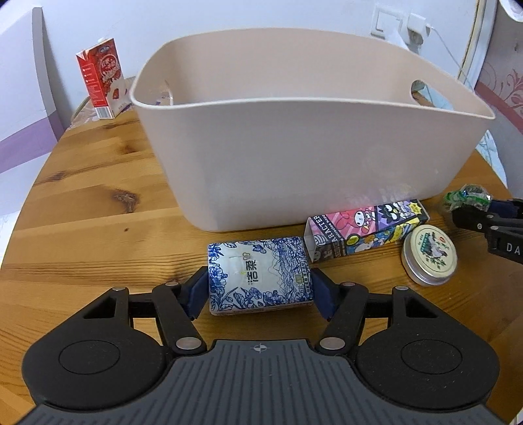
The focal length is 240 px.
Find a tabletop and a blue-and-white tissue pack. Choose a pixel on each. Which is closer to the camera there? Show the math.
Tabletop: at (92, 183), depth ≈ 23.3 cm
Blue-and-white tissue pack: at (258, 276), depth ≈ 13.8 cm
Depths: 13.8 < 23.3
Answer: blue-and-white tissue pack
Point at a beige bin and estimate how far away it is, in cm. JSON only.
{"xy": [294, 157], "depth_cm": 12.4}
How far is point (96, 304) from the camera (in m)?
0.074
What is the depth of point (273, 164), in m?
0.127
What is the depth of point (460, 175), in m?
0.254
